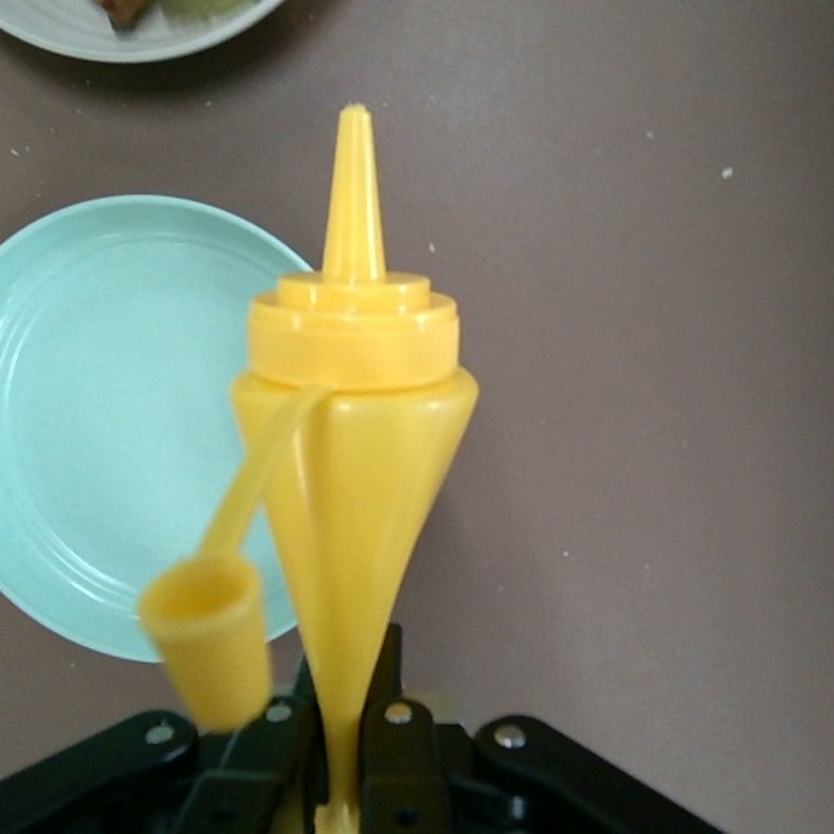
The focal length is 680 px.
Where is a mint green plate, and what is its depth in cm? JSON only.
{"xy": [80, 433], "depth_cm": 30.3}
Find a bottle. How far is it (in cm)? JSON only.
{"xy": [355, 329], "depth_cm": 11.2}
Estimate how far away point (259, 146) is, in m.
0.286
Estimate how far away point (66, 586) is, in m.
0.303
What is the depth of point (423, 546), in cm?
30.8
